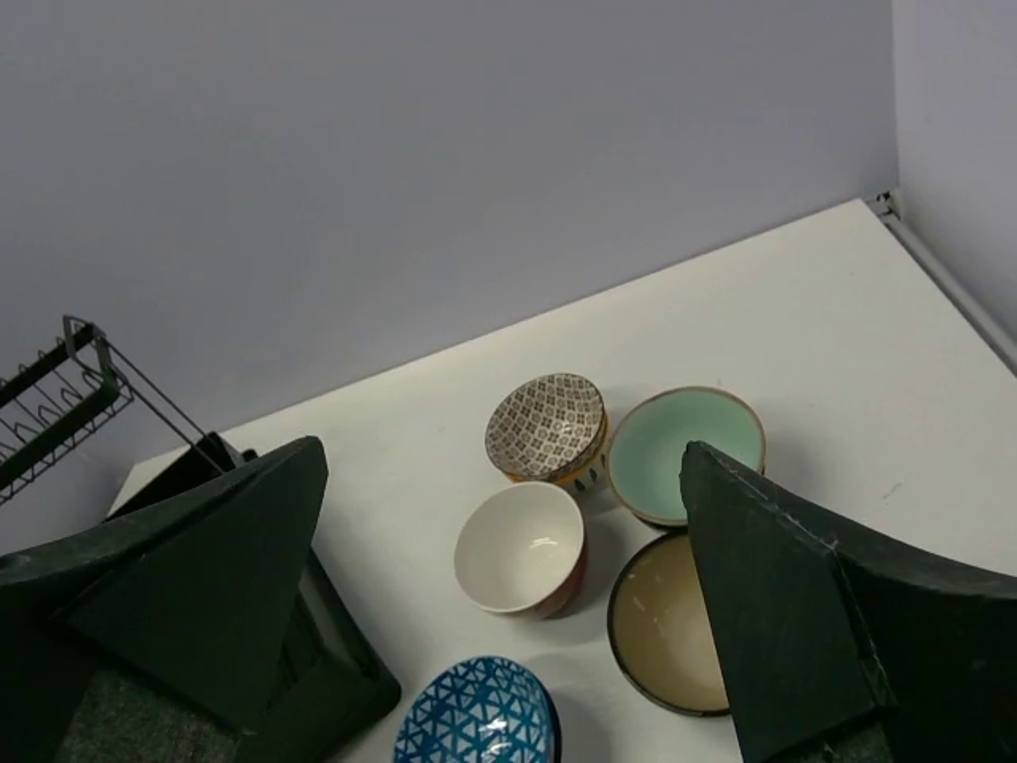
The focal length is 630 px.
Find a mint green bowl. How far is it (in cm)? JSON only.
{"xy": [661, 425], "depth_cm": 51.3}
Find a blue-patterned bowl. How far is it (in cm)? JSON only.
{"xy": [485, 711], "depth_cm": 45.6}
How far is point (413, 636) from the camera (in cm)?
56.0
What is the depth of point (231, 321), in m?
0.802
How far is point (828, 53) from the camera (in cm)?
59.5
